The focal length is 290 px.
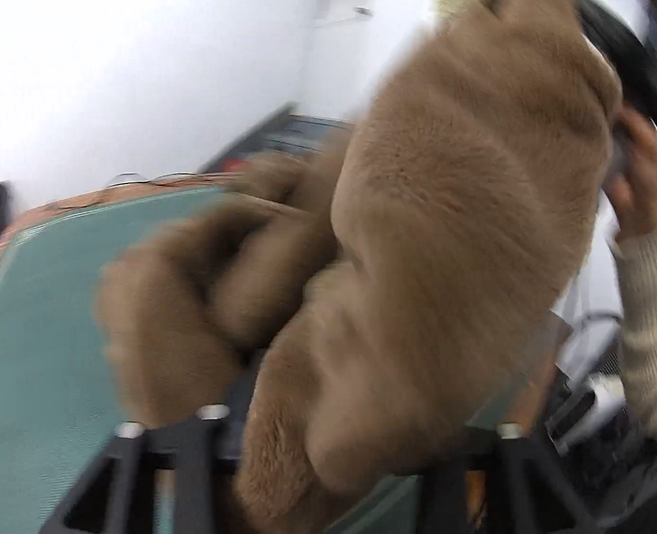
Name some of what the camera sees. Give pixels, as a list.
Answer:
- tan fleece garment (443, 225)
- green mat (33, 329)

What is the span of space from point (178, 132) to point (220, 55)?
691 mm

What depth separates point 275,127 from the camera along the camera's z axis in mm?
2282

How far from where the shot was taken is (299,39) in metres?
1.957

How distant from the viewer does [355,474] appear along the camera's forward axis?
59 millimetres

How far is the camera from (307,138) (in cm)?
219.4

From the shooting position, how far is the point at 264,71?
6.414ft

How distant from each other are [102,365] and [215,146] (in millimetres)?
2216

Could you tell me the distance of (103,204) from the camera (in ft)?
1.799

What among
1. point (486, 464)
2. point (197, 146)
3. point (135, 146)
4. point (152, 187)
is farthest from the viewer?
point (197, 146)

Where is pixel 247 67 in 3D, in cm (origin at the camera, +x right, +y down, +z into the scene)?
(-63.0, -160.9, 184.5)

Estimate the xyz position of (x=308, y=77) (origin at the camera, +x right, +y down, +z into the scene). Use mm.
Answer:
(-155, -1643, 2106)

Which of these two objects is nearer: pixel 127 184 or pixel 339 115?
pixel 127 184

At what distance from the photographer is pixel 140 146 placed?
1.624 metres

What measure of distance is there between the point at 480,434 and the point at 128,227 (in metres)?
0.587

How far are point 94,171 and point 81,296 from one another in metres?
1.918

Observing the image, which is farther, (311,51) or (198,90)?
(311,51)

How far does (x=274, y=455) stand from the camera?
0.202 feet
